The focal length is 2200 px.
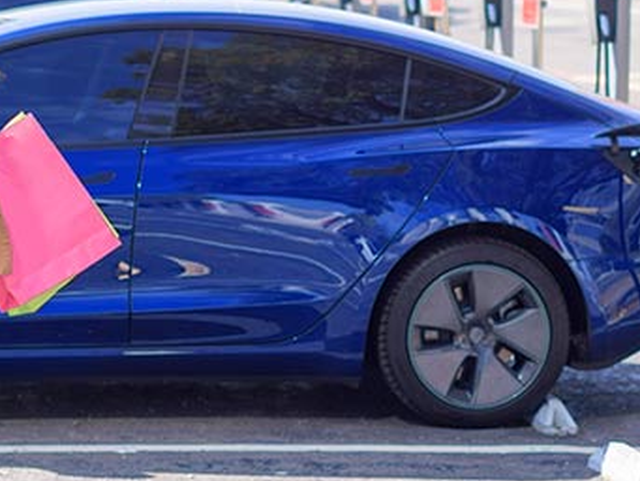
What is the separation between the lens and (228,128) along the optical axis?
714 cm

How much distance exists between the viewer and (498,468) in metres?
6.77

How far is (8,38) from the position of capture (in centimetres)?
711

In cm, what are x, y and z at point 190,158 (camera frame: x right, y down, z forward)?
(-41, -26, 702)

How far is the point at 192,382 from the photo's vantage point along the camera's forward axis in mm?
7802

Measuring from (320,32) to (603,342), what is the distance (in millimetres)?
1399

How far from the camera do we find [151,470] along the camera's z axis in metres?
6.63

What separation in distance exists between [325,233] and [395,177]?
0.97 ft

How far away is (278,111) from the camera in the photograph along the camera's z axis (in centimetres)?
721

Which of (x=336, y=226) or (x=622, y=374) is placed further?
(x=622, y=374)

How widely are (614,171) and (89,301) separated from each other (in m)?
1.80

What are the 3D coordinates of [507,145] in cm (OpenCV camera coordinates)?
(62, -31, 722)

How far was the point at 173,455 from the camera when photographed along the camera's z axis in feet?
22.4

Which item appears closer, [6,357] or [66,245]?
[66,245]

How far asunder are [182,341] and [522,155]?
127 cm

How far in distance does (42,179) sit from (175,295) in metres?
1.86

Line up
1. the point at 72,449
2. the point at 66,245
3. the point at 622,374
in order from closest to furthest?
1. the point at 66,245
2. the point at 72,449
3. the point at 622,374

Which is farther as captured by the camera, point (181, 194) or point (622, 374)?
point (622, 374)

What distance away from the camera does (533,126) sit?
287 inches

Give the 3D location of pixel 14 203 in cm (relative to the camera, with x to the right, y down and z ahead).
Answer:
(-72, -9, 514)

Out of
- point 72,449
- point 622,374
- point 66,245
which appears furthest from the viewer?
point 622,374

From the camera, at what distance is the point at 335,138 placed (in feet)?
23.6

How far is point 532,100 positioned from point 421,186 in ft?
1.74
